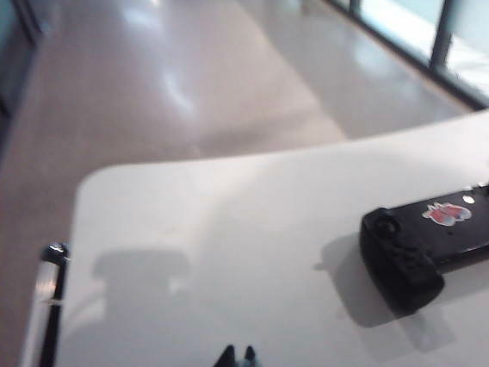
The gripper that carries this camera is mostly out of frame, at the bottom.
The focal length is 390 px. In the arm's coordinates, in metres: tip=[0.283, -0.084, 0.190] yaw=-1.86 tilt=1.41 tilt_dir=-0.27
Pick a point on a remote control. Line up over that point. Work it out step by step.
Remote control: at (449, 233)
Spot straight below the gripper: below the picture
Gap right in the picture ≈ 0.173 m
Gap up in the picture ≈ 0.253 m
Picture right, in the arm's axes = (cos(yaw), sin(yaw)) = (cos(-1.86), sin(-1.86)) = (-0.285, -0.958)
Picture up, in the arm's axes = (-sin(yaw), cos(yaw)) = (0.958, -0.285)
Move = gap right × picture right + gap up × picture up = 0.173 × (-0.285, -0.958) + 0.253 × (0.958, -0.285) = (0.193, -0.238) m
New position = tip + move = (0.283, -0.084) + (0.193, -0.238) = (0.476, -0.322) m
Distance to move = √(0.193² + (-0.238)²) = 0.306 m
Lined up to begin with (within 0.02 m)? 0.306 ≥ 0.02, so no
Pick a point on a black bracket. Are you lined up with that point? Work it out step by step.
Black bracket: at (51, 324)
Spot straight below the gripper: below the picture
Gap right in the picture ≈ -0.242 m
Gap up in the picture ≈ 0.188 m
Picture right, in the arm's axes = (cos(yaw), sin(yaw)) = (cos(-1.86), sin(-1.86)) = (-0.285, -0.958)
Picture up, in the arm's axes = (-sin(yaw), cos(yaw)) = (0.958, -0.285)
Move = gap right × picture right + gap up × picture up = -0.242 × (-0.285, -0.958) + 0.188 × (0.958, -0.285) = (0.249, 0.178) m
New position = tip + move = (0.283, -0.084) + (0.249, 0.178) = (0.532, 0.094) m
Distance to move = √(0.249² + 0.178²) = 0.306 m
Lined up (within 0.02 m)? 0.306 ≥ 0.02, so no
